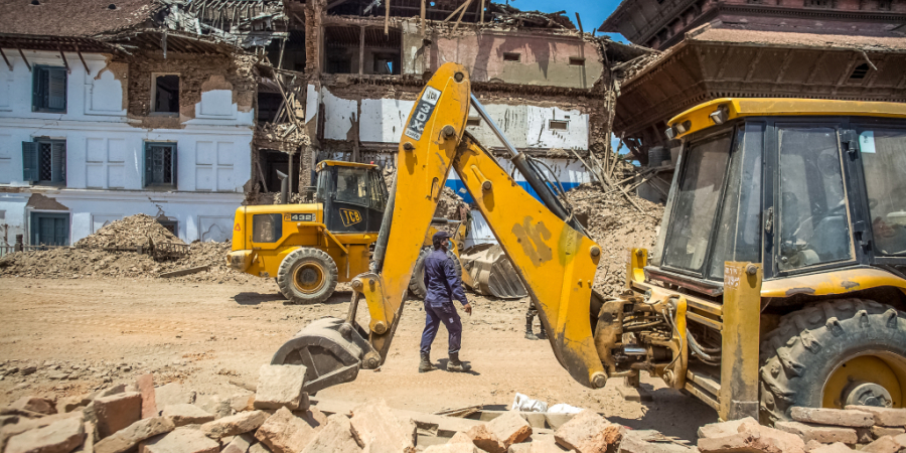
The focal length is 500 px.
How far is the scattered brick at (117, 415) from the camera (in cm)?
318.8
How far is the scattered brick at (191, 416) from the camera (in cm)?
332.2
